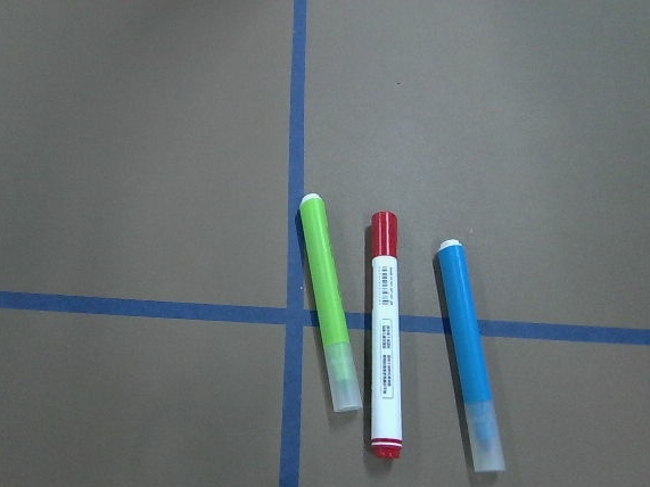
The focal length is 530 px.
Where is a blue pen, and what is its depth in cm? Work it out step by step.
Location: (486, 450)
Edge pixels: (451, 239), (490, 471)
Size in pixels = sqrt((490 - 451)^2 + (471 - 239)^2) = 235 px
Physical size ≈ 13.1 cm
Distance = focal length * physical size / size in pixels = 530 * 13.1 / 235 = 29.5 cm
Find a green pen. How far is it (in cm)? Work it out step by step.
Location: (332, 321)
Edge pixels: (309, 195), (348, 410)
Size in pixels = sqrt((348 - 309)^2 + (410 - 195)^2) = 219 px
Physical size ≈ 13.1 cm
Distance = focal length * physical size / size in pixels = 530 * 13.1 / 219 = 31.7 cm
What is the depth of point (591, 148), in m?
0.372
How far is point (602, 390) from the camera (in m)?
0.299
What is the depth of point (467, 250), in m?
0.331
